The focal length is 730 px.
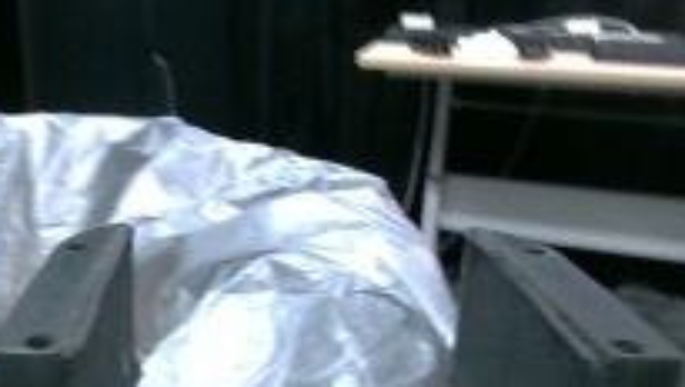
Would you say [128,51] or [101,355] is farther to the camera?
[128,51]

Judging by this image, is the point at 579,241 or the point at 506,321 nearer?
the point at 506,321

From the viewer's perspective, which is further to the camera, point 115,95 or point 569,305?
point 115,95

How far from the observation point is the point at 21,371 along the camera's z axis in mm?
66

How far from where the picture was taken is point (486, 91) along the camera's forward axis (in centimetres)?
195.1

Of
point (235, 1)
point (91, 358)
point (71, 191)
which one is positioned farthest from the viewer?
point (235, 1)

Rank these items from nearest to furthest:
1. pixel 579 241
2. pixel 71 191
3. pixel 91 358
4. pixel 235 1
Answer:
1. pixel 91 358
2. pixel 71 191
3. pixel 579 241
4. pixel 235 1

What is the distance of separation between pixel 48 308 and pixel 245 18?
83.25 inches

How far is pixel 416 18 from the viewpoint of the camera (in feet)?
5.924

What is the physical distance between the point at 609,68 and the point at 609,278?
96.4 centimetres

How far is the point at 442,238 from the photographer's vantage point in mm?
1985

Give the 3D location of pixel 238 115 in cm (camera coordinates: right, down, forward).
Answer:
(-31.8, -23.7, 219.1)

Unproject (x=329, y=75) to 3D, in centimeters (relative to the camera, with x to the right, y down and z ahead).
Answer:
(-4.7, -34.5, 216.2)

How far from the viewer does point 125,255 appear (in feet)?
0.303

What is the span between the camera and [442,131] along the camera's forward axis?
5.968 ft

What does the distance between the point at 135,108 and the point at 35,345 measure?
1599 mm

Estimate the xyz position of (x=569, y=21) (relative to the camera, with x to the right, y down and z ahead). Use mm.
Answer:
(506, -389, 1767)

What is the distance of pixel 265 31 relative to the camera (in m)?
2.153

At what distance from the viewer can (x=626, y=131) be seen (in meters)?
1.906

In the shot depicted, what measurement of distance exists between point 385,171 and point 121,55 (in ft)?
2.848

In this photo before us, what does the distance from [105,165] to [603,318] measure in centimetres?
19.0

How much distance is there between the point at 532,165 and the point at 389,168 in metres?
0.381

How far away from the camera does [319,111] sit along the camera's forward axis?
2.215 metres
